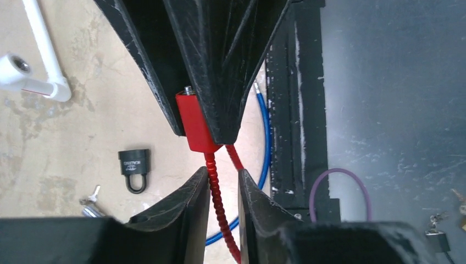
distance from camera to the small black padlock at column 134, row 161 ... 459 mm
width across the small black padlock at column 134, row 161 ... 54 mm
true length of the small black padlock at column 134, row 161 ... 87 mm
